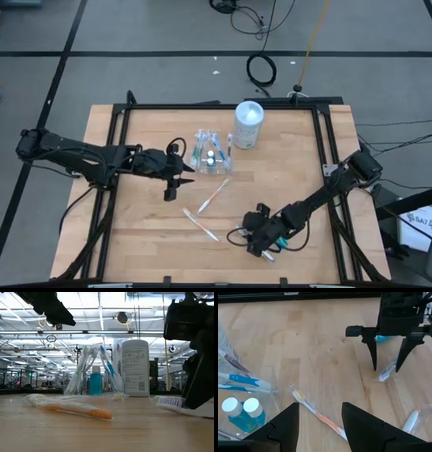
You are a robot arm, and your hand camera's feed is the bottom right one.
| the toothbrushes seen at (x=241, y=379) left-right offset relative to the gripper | left 10.9cm |
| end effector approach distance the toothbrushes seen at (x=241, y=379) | 13.0cm |
